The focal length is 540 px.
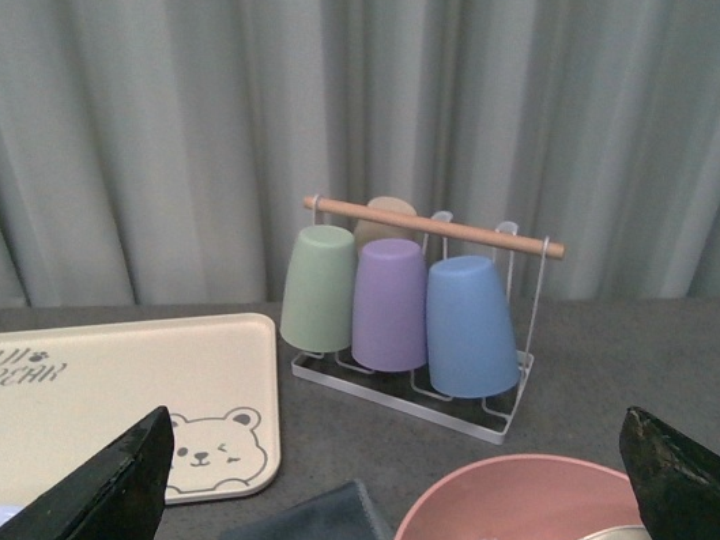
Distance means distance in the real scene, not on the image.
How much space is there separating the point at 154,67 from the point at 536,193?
0.469m

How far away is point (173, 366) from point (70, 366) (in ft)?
0.376

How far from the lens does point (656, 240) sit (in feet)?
2.331

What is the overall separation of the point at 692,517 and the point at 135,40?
1.983ft

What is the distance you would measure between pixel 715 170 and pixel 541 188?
7.55 inches

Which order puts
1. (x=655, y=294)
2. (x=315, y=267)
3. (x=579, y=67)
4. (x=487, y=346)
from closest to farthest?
(x=487, y=346) → (x=315, y=267) → (x=579, y=67) → (x=655, y=294)

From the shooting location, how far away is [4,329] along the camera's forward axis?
64.1cm

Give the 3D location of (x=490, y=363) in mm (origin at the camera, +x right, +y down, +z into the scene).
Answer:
(106, 77, 439)

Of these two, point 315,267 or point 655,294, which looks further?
point 655,294

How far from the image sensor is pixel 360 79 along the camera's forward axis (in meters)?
0.626

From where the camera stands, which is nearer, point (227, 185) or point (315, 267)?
point (315, 267)

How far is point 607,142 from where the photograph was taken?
636 millimetres

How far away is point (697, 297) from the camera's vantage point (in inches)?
29.06

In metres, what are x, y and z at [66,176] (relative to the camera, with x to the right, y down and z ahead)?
(-0.329, -0.105, 0.600)

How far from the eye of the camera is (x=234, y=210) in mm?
652

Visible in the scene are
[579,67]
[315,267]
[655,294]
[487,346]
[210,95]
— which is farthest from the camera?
[655,294]

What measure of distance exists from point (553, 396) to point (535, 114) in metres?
0.321

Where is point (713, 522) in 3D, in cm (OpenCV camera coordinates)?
(5.1, 3.7, 7.8)

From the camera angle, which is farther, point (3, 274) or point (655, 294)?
point (655, 294)

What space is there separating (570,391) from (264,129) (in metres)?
0.440

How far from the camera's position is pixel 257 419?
50.4 cm

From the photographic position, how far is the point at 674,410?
52.4cm

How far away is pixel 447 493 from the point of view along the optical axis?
32.4 centimetres
